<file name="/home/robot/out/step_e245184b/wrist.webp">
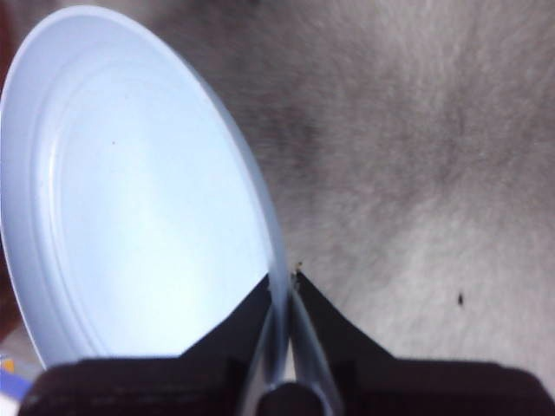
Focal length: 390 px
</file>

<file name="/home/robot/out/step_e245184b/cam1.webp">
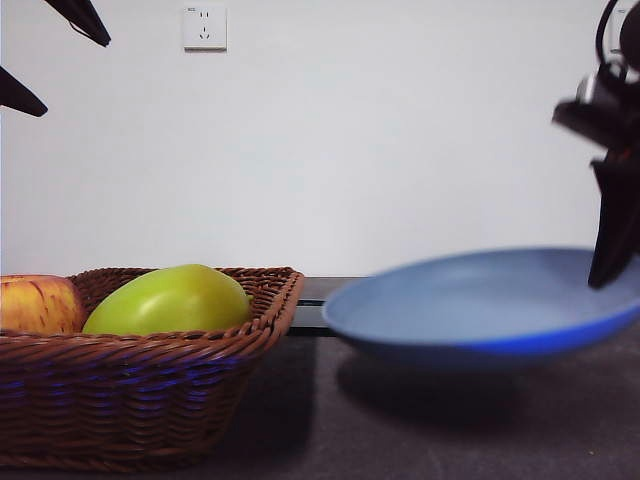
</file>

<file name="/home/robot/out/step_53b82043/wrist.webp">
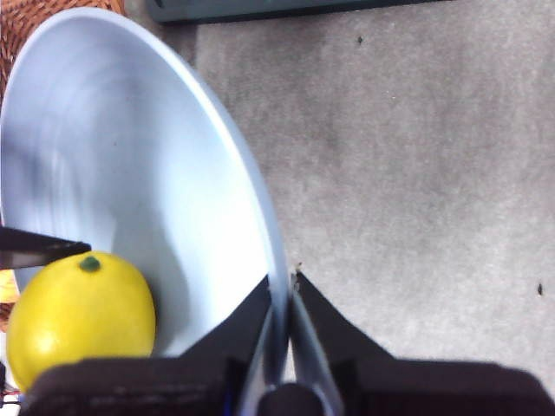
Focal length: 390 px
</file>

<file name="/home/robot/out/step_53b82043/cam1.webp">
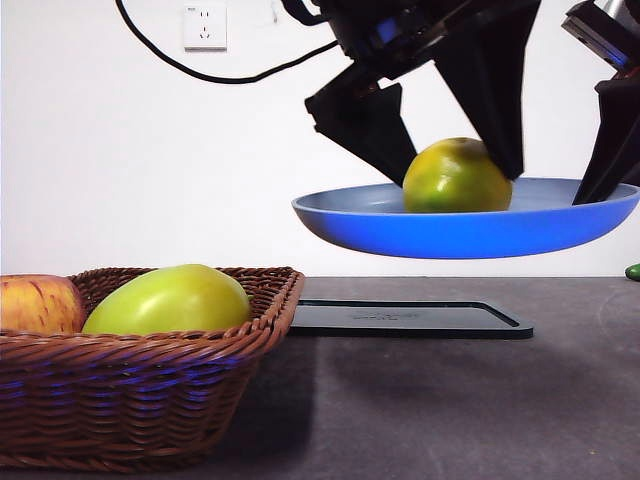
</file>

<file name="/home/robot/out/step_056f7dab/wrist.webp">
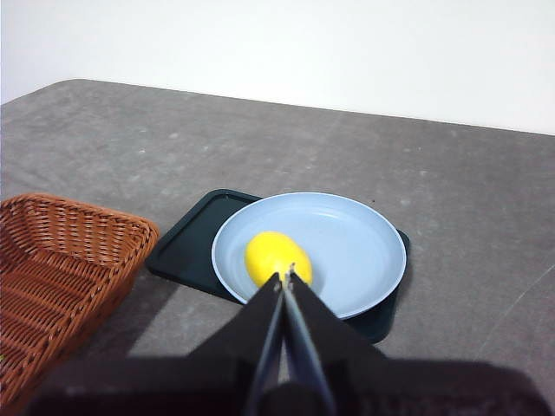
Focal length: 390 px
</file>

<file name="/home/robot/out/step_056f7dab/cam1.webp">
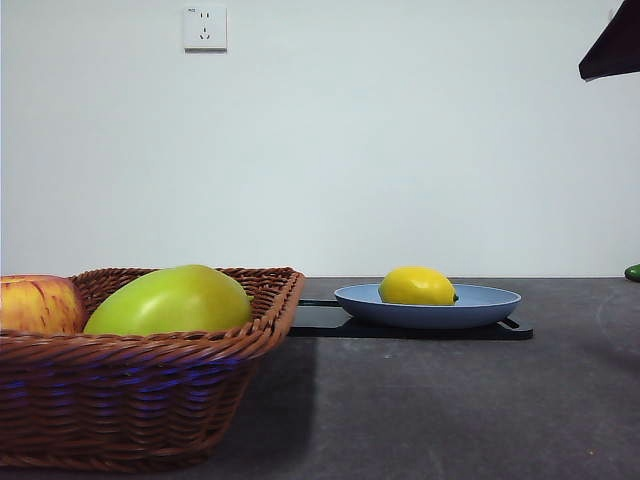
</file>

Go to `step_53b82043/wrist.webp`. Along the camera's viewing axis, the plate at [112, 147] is 19.4 centimeters out.
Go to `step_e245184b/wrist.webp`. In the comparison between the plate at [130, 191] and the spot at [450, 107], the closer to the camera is the spot at [450, 107].
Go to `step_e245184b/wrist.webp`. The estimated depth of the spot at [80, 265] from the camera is 22.2 centimeters.
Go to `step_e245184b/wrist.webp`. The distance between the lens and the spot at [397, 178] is 17.4 centimeters.
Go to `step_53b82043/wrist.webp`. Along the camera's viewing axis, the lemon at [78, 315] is 16.7 centimeters out.
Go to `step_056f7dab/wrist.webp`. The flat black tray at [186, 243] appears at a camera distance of 45.8 centimeters.
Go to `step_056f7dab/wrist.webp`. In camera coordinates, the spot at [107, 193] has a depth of 55.3 centimeters.
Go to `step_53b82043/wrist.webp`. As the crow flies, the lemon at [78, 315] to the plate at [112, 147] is 8.0 centimeters.
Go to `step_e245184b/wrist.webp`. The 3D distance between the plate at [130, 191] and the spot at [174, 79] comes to 6.6 centimeters.
